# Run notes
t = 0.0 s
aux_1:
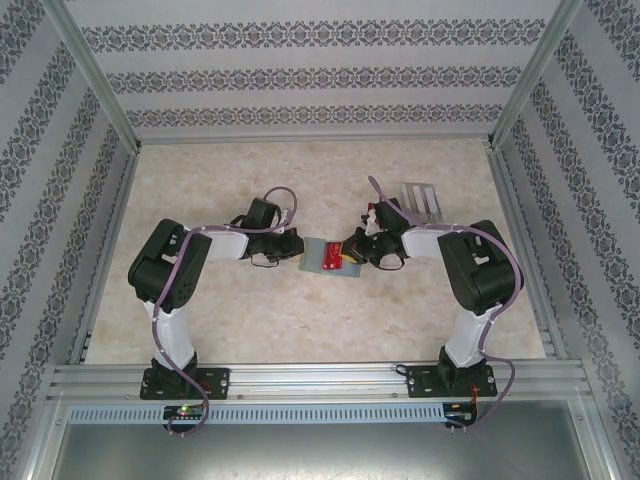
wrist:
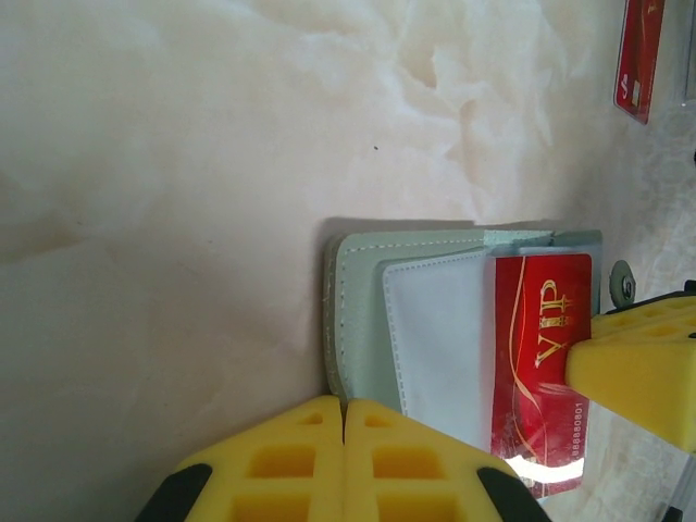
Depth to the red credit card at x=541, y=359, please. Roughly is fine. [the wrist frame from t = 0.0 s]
About 6 inches.
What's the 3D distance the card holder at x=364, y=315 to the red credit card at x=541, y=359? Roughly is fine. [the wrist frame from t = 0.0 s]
About 3 inches.
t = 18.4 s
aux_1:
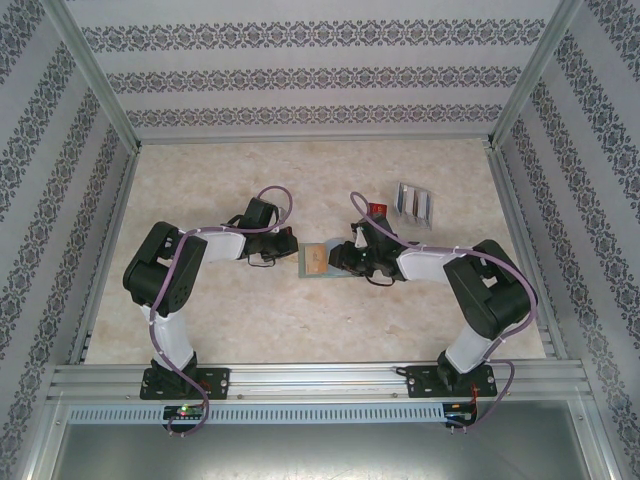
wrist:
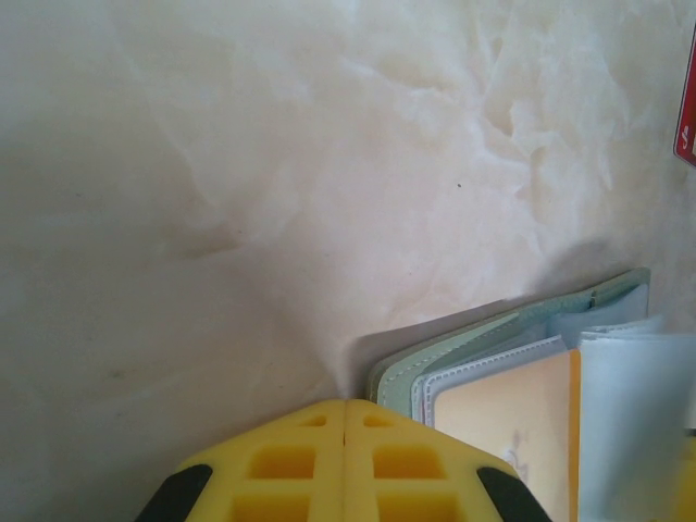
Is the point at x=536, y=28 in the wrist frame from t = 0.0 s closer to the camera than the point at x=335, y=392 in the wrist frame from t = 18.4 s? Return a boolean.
False
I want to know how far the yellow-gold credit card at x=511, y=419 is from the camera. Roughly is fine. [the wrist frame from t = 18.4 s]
About 5 inches.
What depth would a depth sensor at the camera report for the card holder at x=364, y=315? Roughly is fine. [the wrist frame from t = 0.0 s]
About 4 inches.
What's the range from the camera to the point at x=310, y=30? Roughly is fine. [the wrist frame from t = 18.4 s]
About 3 inches.
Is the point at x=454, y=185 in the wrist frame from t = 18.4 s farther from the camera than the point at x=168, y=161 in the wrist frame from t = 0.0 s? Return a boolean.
True
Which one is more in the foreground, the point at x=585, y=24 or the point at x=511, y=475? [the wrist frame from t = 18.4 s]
The point at x=511, y=475.
